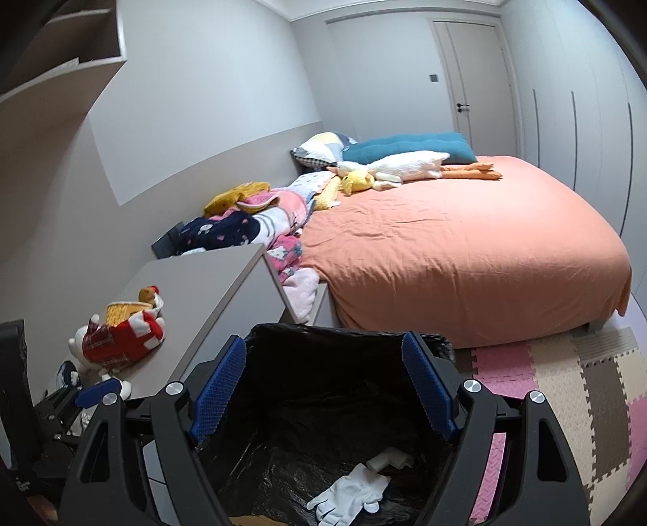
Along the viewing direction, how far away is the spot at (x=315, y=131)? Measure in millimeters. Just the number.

2316

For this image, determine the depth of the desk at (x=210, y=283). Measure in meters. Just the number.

0.44

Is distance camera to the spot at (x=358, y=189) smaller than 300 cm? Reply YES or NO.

YES.

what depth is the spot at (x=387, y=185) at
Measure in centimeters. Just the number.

140

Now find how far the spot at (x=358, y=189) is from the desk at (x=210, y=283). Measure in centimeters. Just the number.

122

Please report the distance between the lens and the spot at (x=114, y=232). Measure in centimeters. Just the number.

56

